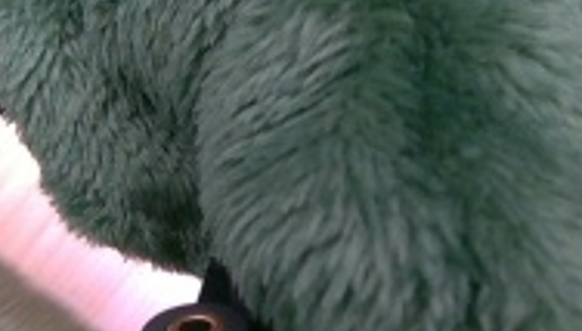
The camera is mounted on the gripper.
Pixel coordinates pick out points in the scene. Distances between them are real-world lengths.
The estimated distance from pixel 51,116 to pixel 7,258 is 0.25 m.
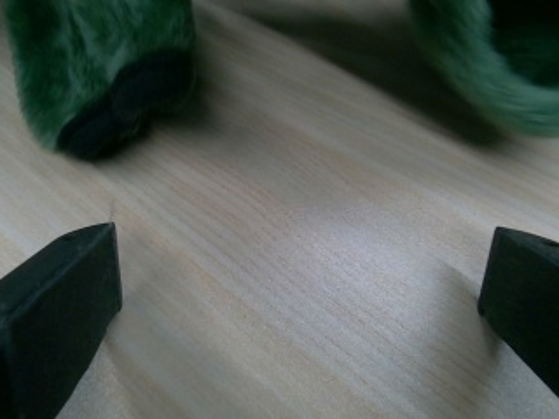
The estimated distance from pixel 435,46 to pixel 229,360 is 0.10 m.
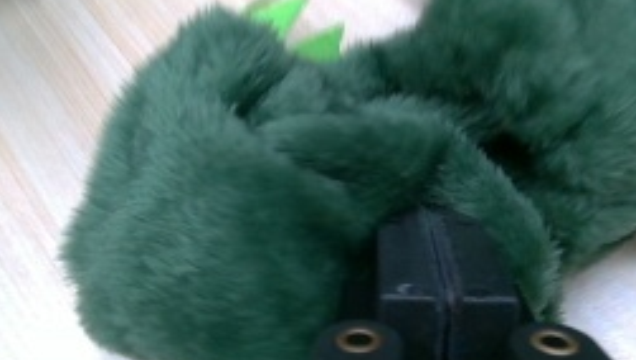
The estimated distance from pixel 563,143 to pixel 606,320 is 0.04 m.
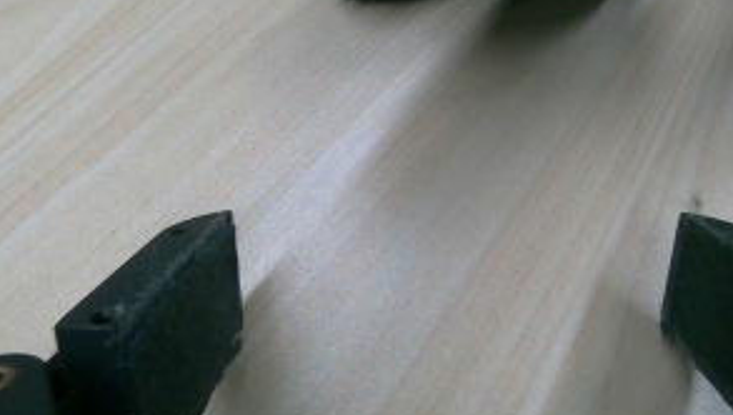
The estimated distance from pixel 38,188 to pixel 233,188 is 0.04 m.
